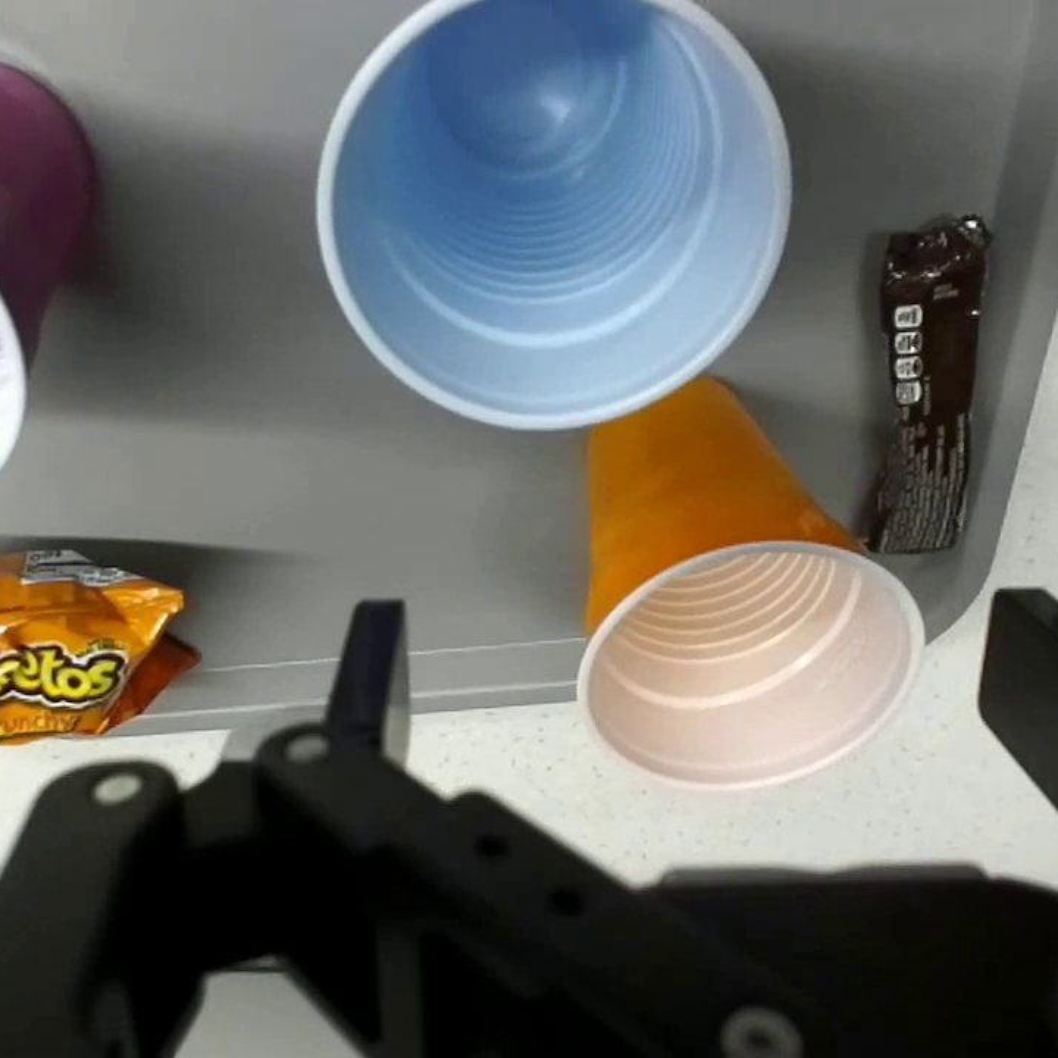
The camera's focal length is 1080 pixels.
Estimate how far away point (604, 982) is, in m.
0.076
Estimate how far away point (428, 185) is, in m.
0.282
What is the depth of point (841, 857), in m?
0.527
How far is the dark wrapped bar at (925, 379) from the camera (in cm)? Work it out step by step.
Actual span ≈ 11.7 cm
Opposite edges: (911, 554), (938, 220)
Span in the image = √((938 - 911)² + (554 - 220)²) = 335 px
Distance = focal length × actual span / span in the image = 1080 × 11.7 / 335 = 37.7 cm
